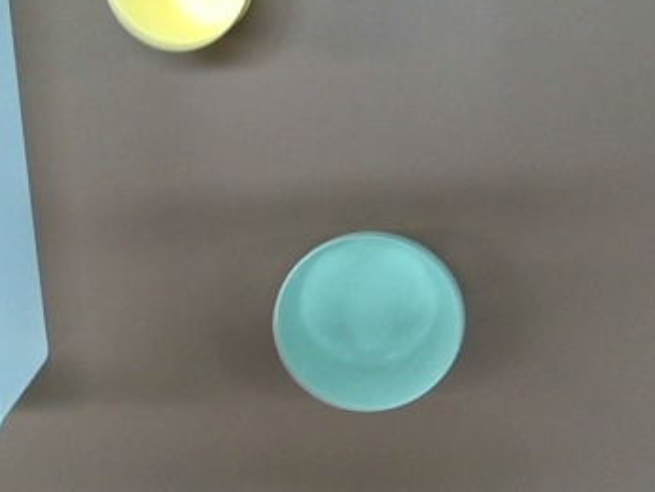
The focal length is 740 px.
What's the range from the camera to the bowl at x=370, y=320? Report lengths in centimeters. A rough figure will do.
51 cm
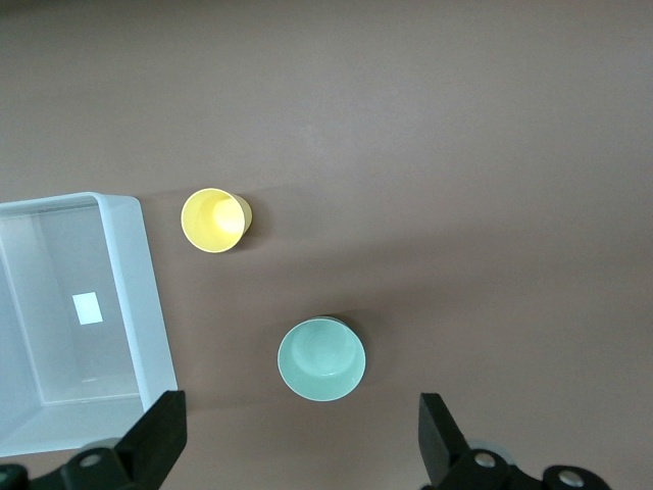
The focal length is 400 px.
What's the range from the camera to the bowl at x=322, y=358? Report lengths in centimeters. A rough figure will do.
58 cm
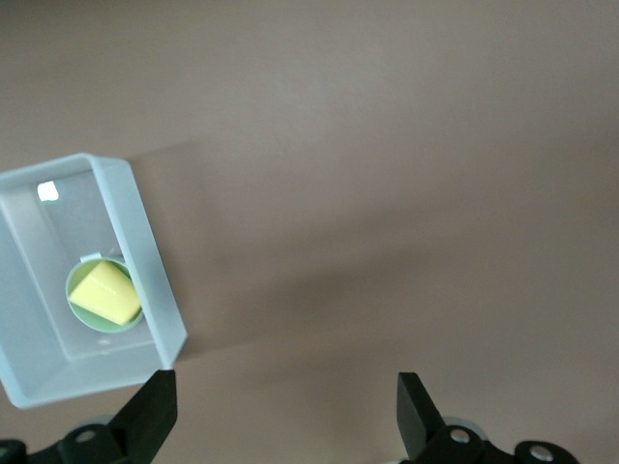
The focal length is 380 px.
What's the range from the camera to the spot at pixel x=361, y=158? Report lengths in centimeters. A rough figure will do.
55 cm
